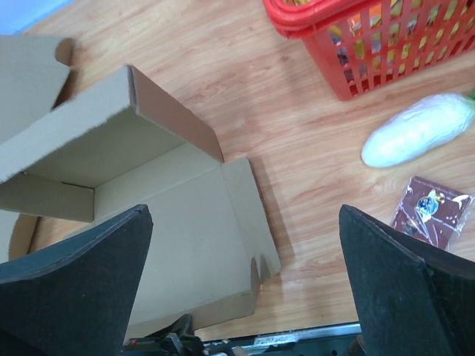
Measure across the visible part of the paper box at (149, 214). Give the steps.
Actual size ≈ 34.7 cm
Edges: (41, 119), (254, 306)
Size in pixels = √((254 - 41)² + (306 - 119)²) = 283 px
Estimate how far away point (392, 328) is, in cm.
9.4
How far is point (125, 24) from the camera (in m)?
0.609
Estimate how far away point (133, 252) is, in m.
0.127
